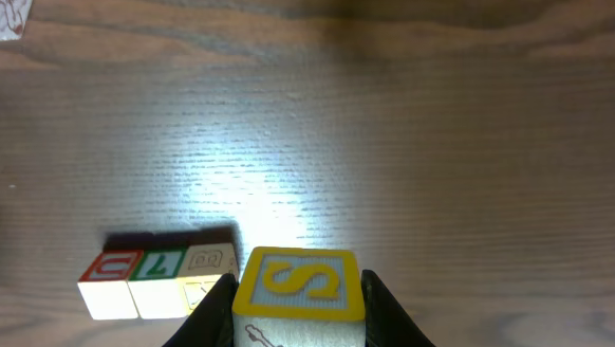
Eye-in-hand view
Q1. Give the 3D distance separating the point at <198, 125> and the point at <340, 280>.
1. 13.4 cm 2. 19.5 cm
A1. 1

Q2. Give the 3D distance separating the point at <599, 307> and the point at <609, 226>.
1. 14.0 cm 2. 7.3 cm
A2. 2

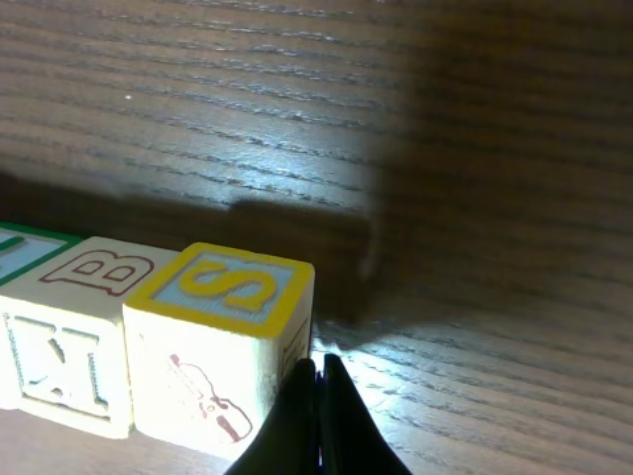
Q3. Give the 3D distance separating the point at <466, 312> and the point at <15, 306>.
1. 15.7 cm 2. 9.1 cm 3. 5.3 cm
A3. 2

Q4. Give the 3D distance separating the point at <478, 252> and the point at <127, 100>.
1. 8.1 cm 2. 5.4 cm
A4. 1

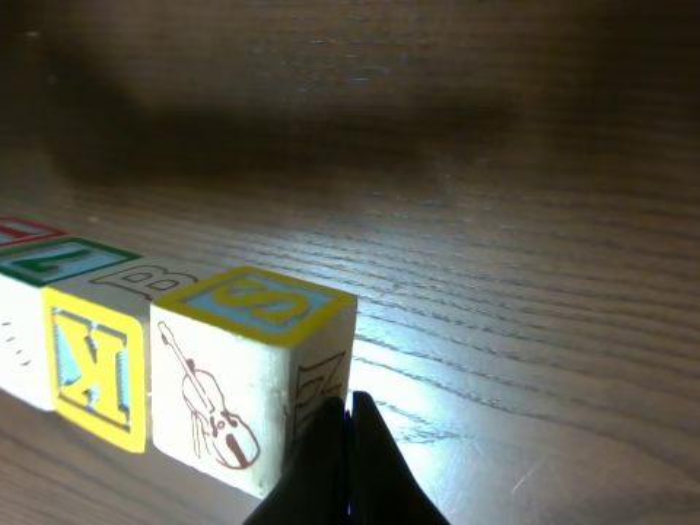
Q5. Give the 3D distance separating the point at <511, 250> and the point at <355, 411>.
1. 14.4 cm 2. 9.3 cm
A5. 2

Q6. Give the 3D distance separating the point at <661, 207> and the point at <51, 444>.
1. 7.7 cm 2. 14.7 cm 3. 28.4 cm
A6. 3

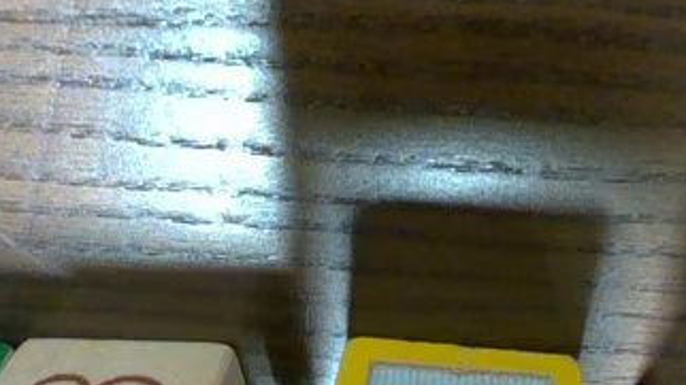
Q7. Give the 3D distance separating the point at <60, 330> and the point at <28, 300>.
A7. 0.6 cm.

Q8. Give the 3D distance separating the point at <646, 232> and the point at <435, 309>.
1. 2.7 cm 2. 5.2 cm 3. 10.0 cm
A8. 1

